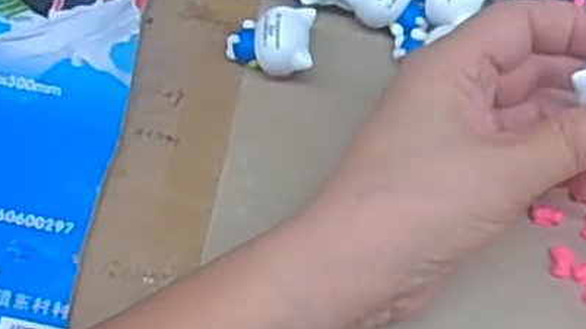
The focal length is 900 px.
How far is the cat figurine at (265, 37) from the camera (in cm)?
34.6
